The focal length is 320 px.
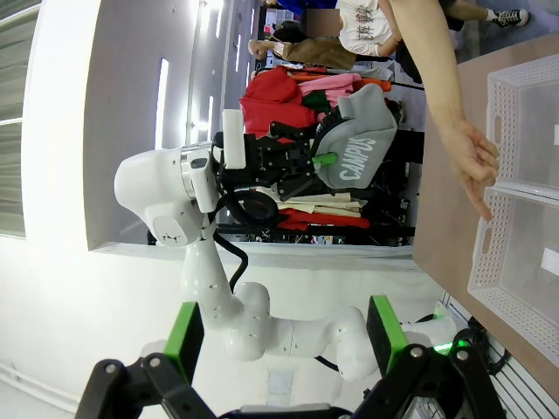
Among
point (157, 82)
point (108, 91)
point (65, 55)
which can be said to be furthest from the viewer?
point (157, 82)

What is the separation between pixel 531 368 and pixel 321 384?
1918 millimetres

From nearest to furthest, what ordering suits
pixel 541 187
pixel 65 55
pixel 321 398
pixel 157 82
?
pixel 541 187
pixel 65 55
pixel 321 398
pixel 157 82

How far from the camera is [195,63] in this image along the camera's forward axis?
369.6 centimetres

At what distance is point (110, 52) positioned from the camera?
1811 mm

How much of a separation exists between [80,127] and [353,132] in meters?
1.92

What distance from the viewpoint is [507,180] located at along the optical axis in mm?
488

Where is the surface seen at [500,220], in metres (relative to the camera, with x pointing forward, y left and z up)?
(0.503, -0.423, -0.011)

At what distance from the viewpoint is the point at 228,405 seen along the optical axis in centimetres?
205.0

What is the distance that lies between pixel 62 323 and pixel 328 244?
2155 mm

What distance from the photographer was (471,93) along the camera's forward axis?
0.63 meters

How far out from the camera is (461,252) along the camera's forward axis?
27.03 inches

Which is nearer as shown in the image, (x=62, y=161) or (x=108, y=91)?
(x=62, y=161)

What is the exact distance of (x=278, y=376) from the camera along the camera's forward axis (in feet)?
6.62

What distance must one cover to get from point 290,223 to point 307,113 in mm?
698

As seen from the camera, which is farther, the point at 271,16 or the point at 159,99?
the point at 271,16

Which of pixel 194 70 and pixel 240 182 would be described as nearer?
pixel 240 182

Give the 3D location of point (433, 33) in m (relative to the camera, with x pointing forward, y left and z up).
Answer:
(0.417, -0.252, 0.298)

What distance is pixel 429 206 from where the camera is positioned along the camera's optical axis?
2.867 feet

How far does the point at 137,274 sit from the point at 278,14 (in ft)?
18.84

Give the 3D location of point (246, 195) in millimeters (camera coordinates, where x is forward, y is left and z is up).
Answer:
(476, 50, 29)

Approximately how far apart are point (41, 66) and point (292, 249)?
7.371ft

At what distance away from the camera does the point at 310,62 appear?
271.2 centimetres
